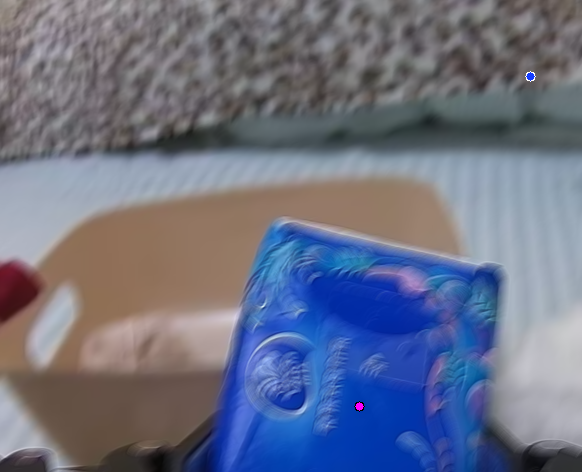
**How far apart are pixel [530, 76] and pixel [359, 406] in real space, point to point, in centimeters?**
Somewhere around 61.1cm.

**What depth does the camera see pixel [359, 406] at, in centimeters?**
About 10.9cm from the camera.

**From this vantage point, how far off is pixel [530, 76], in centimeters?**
It's about 60.0cm away.

